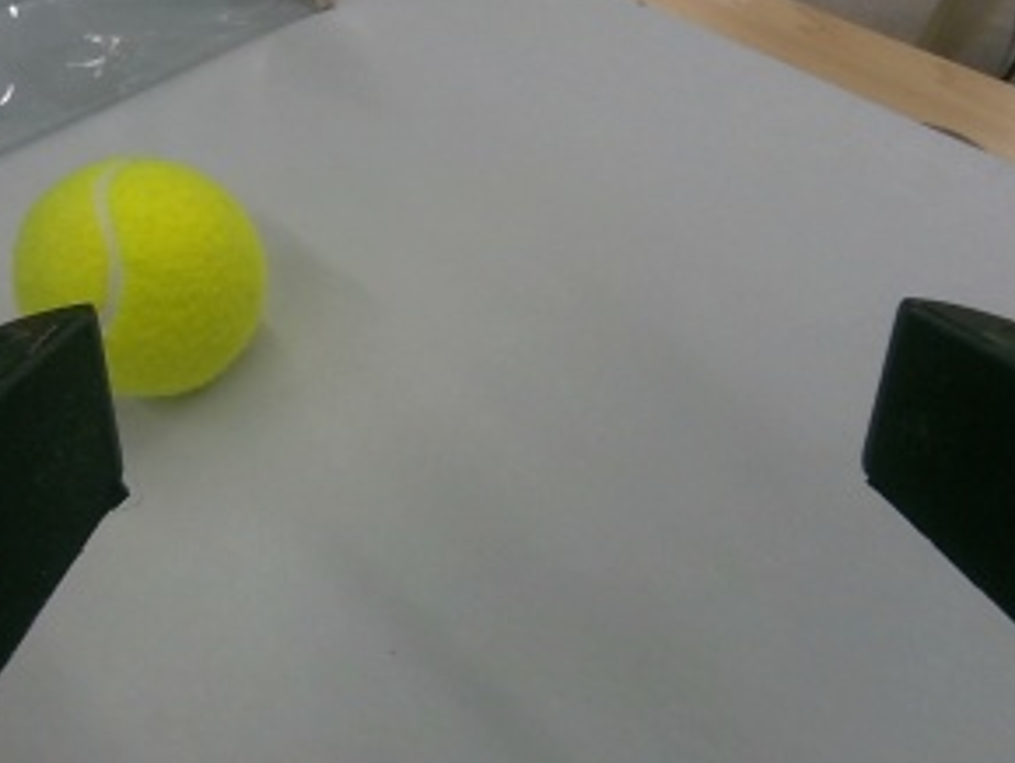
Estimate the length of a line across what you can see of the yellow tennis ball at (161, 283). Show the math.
Actual size ≈ 6.5 cm
Edges: (51, 189), (242, 352)
Apparent size = √((242 - 51)² + (352 - 189)²) = 251 px
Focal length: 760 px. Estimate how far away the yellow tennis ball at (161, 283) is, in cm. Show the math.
Distance = focal length · actual size / apparent size = 760 · 6.5 / 251 = 19.7 cm
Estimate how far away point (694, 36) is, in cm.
35.8
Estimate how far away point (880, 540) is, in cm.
20.4
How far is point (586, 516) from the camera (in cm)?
20.8
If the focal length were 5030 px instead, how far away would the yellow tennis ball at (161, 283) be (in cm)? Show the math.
Distance = focal length · actual size / apparent size = 5030 · 6.5 / 251 = 130.3 cm
